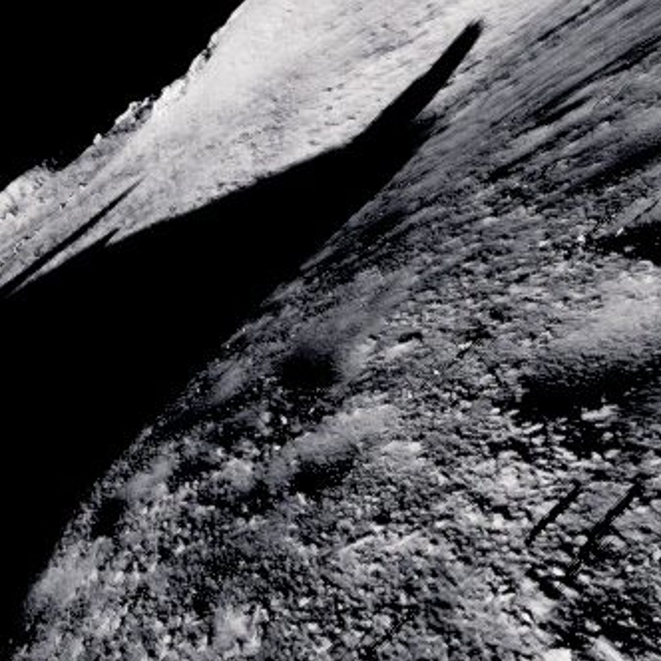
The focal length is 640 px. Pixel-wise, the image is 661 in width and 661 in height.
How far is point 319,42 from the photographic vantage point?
179ft

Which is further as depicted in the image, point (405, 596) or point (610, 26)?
point (610, 26)

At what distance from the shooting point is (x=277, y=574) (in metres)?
3.00

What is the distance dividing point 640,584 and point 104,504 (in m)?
4.32

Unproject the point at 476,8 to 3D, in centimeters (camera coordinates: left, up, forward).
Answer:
(-733, 1652, 3252)

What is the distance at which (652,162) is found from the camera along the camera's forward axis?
4.00 meters

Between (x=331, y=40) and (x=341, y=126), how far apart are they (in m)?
20.8

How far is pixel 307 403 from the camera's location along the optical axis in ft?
14.2

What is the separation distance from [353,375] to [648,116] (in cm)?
285

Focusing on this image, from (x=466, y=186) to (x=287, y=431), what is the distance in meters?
3.91

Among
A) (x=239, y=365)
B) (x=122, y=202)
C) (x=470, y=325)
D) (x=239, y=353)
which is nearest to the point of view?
(x=470, y=325)

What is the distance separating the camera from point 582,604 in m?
2.03

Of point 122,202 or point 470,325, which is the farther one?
point 122,202

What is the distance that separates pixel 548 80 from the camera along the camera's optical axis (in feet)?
33.5

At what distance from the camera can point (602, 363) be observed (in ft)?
9.20

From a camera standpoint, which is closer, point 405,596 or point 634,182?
point 405,596

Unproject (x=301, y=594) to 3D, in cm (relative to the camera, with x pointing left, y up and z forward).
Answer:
(15, -106, 279)

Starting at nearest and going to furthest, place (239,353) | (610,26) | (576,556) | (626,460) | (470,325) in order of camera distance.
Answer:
1. (576,556)
2. (626,460)
3. (470,325)
4. (239,353)
5. (610,26)

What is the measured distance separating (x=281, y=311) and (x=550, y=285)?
14.7ft

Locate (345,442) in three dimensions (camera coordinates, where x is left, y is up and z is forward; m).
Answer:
(-0.05, -0.58, 3.59)

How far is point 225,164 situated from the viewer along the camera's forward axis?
45.3m

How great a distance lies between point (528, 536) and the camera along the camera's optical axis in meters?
2.33

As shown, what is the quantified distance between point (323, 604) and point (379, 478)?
2.14ft
